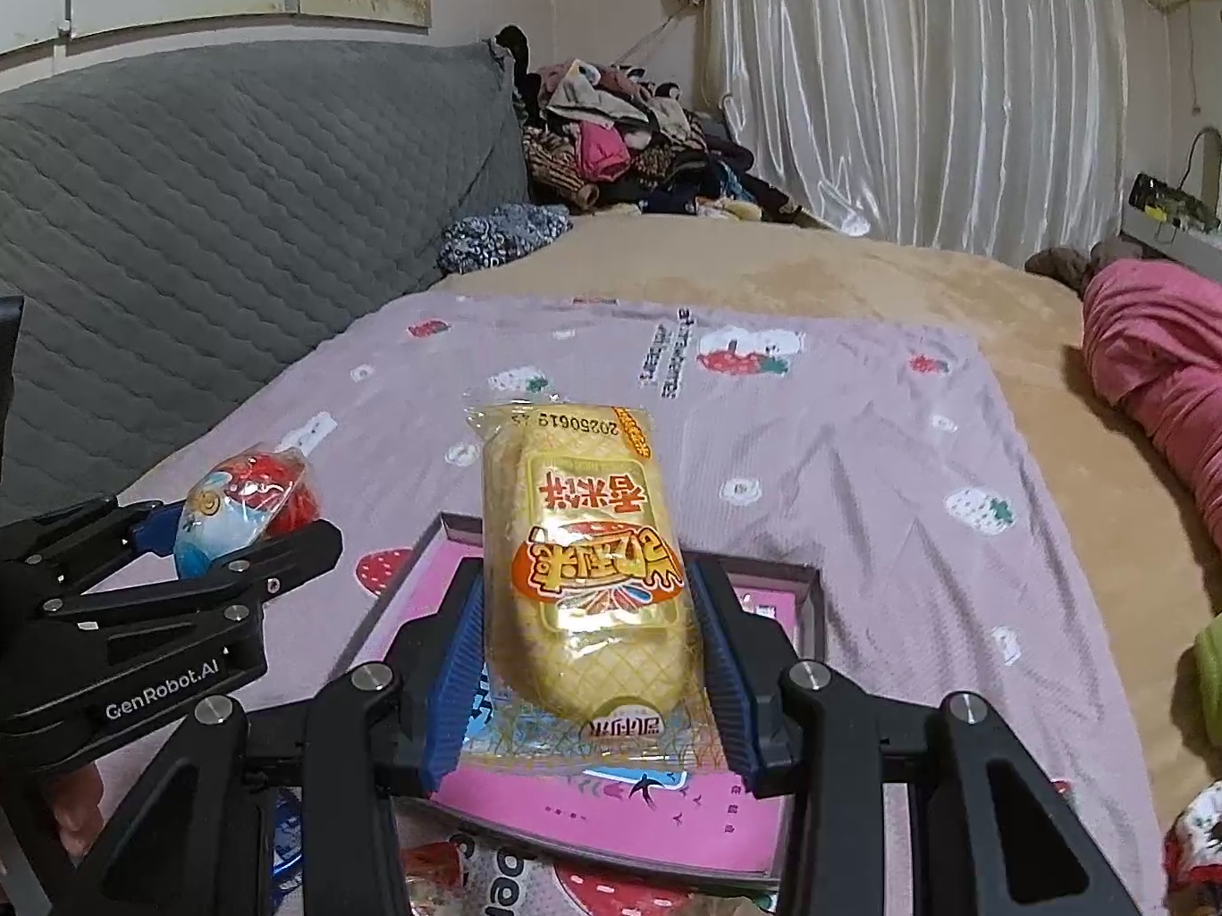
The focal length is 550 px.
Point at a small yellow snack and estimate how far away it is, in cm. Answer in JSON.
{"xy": [590, 629], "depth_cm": 9.8}
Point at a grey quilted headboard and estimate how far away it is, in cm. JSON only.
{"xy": [188, 217], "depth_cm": 60.4}
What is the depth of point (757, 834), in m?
0.233
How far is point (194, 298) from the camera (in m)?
0.634
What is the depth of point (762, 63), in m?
1.884
